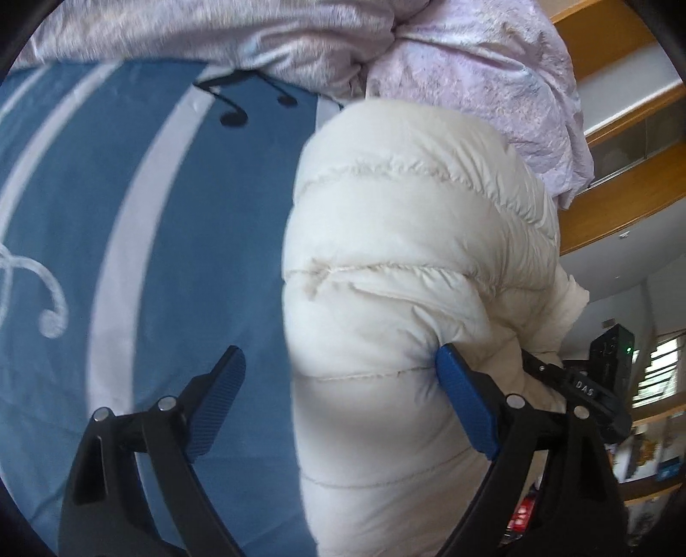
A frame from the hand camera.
**In this picture, how far from the camera is pixel (391, 310) (millimeters)?**
107

**For this image, determine the depth of pixel (230, 453). Use millimeters.**
114

**What is the depth value of pixel (297, 258) (millimeters)?**
134

**what depth is pixel (134, 271) at
Use millimeters.**
110

**Does pixel (407, 310) fall at a range of less than 140 millimeters from the camera? True or false?**
true

**Is distance camera to pixel (152, 380) smaller than 50 millimeters? True or false?**
false

**Find the distance between pixel (251, 396) and the camera. Use millimeters.**
129

